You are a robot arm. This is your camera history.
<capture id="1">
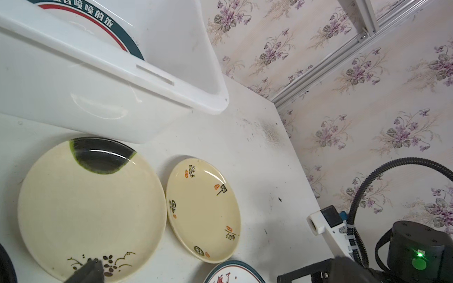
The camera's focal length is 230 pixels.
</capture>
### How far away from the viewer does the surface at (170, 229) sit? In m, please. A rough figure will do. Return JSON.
{"result_m": 0.31}

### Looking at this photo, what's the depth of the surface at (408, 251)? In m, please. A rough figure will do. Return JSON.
{"result_m": 0.31}

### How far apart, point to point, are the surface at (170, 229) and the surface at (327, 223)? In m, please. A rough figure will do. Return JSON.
{"result_m": 0.24}

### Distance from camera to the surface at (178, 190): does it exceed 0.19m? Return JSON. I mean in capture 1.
{"result": true}

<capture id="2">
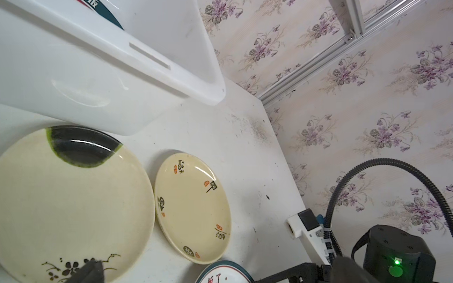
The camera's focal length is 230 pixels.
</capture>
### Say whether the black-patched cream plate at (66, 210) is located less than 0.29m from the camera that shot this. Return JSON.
{"result": true}

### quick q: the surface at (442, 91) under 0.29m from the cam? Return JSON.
{"result": false}

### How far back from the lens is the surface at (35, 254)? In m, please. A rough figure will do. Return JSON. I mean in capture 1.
{"result_m": 0.19}

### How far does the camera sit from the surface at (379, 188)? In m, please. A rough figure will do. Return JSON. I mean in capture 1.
{"result_m": 0.74}

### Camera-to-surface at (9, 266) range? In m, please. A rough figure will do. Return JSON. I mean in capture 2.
{"result_m": 0.16}

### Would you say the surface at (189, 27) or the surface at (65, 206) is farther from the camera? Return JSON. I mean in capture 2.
{"result": "surface at (189, 27)"}

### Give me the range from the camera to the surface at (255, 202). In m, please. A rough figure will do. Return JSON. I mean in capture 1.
{"result_m": 0.50}

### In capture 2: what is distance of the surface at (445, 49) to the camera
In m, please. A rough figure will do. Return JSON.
{"result_m": 0.69}

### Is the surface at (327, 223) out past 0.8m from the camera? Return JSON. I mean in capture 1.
{"result": false}

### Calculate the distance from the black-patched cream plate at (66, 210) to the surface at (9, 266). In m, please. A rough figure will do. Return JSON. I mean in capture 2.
{"result_m": 0.06}

